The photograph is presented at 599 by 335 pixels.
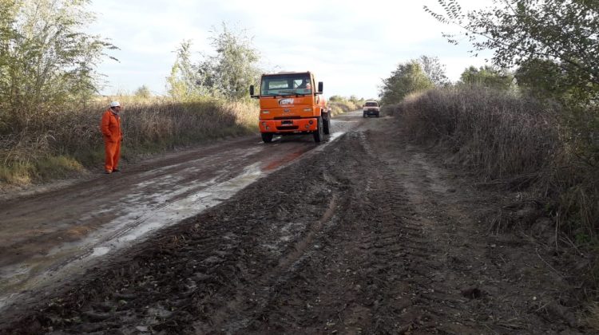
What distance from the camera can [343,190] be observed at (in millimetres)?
6434

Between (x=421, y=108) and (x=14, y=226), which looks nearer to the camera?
(x=14, y=226)

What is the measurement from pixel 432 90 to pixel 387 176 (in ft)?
31.3

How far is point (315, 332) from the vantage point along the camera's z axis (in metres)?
2.50

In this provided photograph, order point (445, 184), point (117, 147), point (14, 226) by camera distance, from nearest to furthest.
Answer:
1. point (14, 226)
2. point (445, 184)
3. point (117, 147)

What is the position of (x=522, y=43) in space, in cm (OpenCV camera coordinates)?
(267, -148, 450)

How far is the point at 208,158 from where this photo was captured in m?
10.5

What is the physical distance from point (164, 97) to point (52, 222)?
44.0ft

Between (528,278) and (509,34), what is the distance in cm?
303

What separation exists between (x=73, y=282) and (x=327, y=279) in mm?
2119

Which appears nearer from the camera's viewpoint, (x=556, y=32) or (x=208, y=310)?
(x=208, y=310)

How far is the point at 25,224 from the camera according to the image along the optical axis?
4.66 meters

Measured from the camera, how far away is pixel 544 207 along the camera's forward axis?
14.3 feet

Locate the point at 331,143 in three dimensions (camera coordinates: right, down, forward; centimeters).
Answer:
(112, -83, 1333)

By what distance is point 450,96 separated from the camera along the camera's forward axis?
36.4 feet

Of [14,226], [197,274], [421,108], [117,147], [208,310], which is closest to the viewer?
[208,310]

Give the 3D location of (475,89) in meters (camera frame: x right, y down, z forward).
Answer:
(5.08, -2.25, 10.85)

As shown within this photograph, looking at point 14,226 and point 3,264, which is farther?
point 14,226

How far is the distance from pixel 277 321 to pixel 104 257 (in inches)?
81.2

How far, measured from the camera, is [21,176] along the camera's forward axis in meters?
7.29

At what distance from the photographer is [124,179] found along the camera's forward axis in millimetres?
7645

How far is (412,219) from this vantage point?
4.81 m

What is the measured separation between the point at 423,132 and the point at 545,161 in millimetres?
7048
